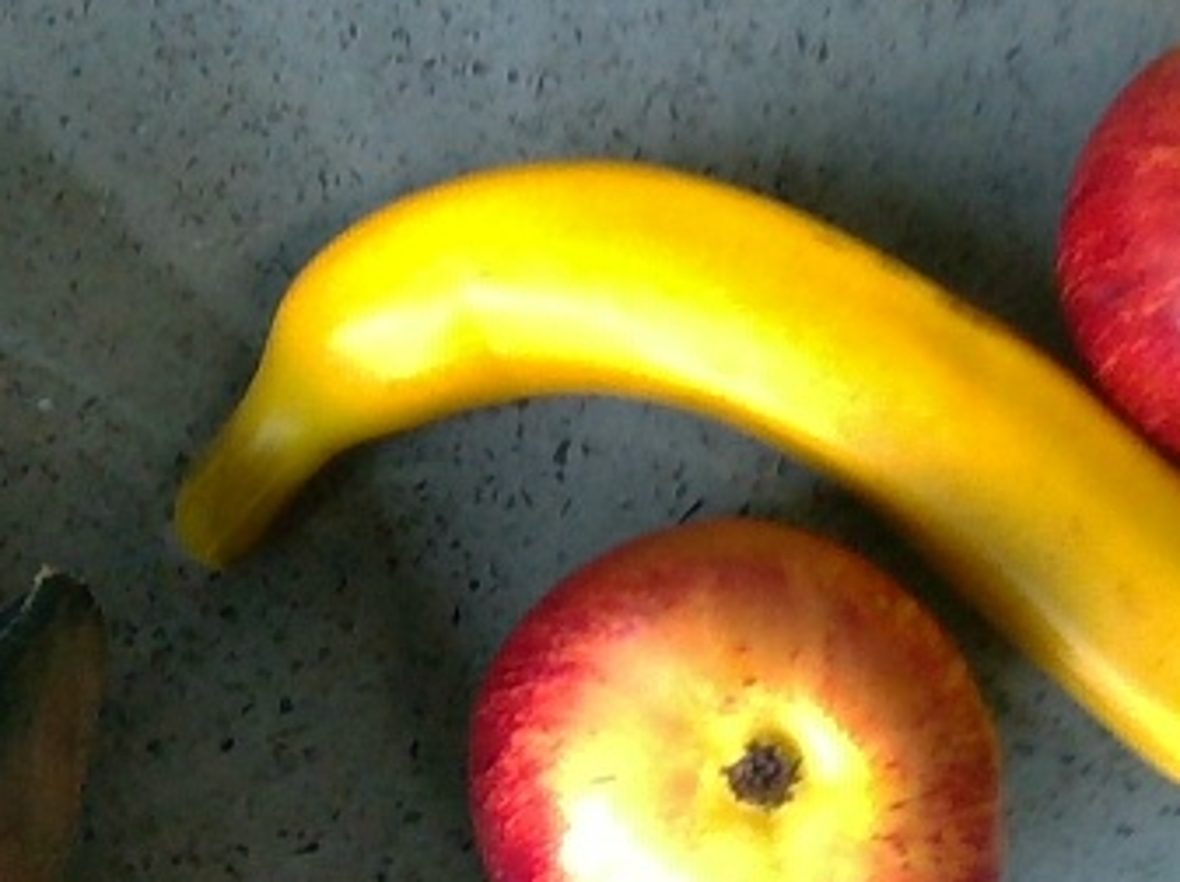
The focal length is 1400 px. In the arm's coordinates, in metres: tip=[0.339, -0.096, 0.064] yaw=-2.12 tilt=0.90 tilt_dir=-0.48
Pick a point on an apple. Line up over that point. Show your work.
Apple: at (733, 785)
Going straight down, the gripper lands at: (639, 732)
Error right in the picture ≈ 0.011 m
Error up in the picture ≈ -0.006 m
Picture right, in the arm's axes = (cos(yaw), sin(yaw)) = (cos(-2.12), sin(-2.12)) = (-0.522, -0.853)
Picture up, in the arm's axes = (-sin(yaw), cos(yaw)) = (0.853, -0.522)
Move = error right · picture right + error up · picture up = 0.011 · (-0.522, -0.853) + (-0.006) · (0.853, -0.522) = (-0.011, -0.006) m
New position = tip + move = (0.339, -0.096) + (-0.011, -0.006) = (0.328, -0.102) m
Length of the move = √((-0.011)² + (-0.006)²) = 0.013 m
Lined up before moving (within 0.02 m)? 0.013 < 0.02, so yes
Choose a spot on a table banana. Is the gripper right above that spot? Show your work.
Table banana: at (656, 285)
Going straight down, the gripper lands at: (639, 732)
Error right in the picture ≈ 0.004 m
Error up in the picture ≈ 0.070 m
Picture right, in the arm's axes = (cos(yaw), sin(yaw)) = (cos(-2.12), sin(-2.12)) = (-0.522, -0.853)
Picture up, in the arm's axes = (-sin(yaw), cos(yaw)) = (0.853, -0.522)
Move = error right · picture right + error up · picture up = 0.004 · (-0.522, -0.853) + 0.070 · (0.853, -0.522) = (0.058, -0.040) m
New position = tip + move = (0.339, -0.096) + (0.058, -0.040) = (0.397, -0.136) m
Length of the move = √(0.058² + (-0.040)²) = 0.070 m
Lined up (within 0.02 m)? 0.070 ≥ 0.02, so no
